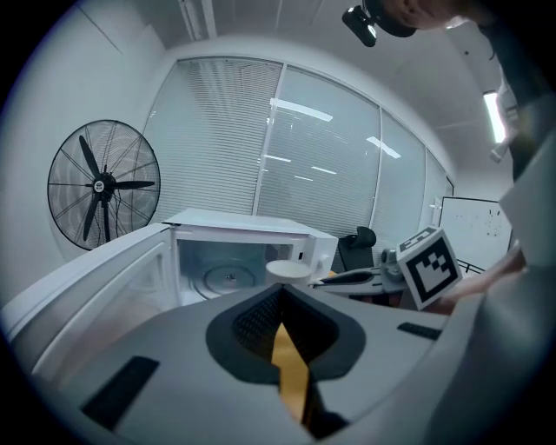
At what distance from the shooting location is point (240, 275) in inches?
17.78

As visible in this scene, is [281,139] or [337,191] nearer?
[281,139]

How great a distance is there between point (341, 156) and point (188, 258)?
124.3 centimetres

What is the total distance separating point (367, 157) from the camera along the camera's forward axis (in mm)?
1030

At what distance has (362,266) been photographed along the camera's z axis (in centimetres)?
94.9

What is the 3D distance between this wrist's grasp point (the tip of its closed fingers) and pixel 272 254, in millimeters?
361

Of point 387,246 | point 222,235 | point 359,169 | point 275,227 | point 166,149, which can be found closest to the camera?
point 222,235

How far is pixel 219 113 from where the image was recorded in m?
0.774

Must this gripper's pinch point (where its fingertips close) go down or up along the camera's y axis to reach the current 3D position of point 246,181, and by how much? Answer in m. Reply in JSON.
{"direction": "up", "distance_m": 0.343}

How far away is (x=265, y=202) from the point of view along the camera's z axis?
941 mm

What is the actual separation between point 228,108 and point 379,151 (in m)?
1.427

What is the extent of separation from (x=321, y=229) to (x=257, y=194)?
0.577m

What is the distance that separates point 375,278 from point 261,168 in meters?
0.920

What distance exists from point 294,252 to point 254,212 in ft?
2.104

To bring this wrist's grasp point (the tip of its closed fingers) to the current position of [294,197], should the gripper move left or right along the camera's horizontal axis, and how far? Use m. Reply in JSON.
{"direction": "right", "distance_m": 0.108}

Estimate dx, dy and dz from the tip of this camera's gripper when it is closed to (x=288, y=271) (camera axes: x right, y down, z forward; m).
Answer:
(0.006, 0.022, 0.082)

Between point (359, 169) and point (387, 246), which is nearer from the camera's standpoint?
point (359, 169)

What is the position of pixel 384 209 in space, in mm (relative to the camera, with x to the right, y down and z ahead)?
(1094, -134, 1153)

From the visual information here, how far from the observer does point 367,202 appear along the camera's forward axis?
1100 millimetres

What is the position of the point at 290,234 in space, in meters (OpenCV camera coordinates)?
(0.029, 0.032, 0.341)

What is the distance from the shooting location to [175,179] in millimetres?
794

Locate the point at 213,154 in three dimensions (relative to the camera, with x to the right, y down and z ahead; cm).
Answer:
(-47.5, -48.6, 82.2)

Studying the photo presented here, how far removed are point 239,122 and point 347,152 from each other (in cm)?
92.0

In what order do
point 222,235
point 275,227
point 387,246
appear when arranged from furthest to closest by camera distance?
1. point 387,246
2. point 275,227
3. point 222,235

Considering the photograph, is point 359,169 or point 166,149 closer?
point 166,149

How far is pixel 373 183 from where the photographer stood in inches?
42.58

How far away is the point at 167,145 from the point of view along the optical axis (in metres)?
0.738
